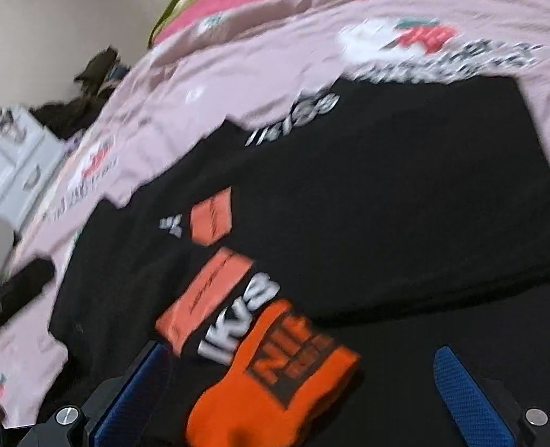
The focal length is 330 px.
Input: How far is point (178, 413) from me, looking through this camera? Reply in plain English.
Output: The distance from the camera to point (178, 413) is 15.9 cm.
Input: which of point (216, 169) and point (82, 119) does the camera see from farther away
Reply in plain English.
Output: Between point (216, 169) and point (82, 119), the object deeper in the scene is point (82, 119).
Input: Which of point (466, 248) and point (247, 201) is at the greater distance from the camera? Reply in plain English.
Output: Between point (247, 201) and point (466, 248), the one that lies farther from the camera is point (247, 201).
Input: If you measured straight from point (178, 413) to point (190, 207) with a ruler, what would you get? Reply in plain English.
Output: The distance from point (178, 413) to point (190, 207) is 17.2 cm.
Input: Determine the distance from point (216, 169) to point (82, 119). Reply in plain English.
Output: Taking depth into account, point (216, 169) and point (82, 119) are 170.9 cm apart.
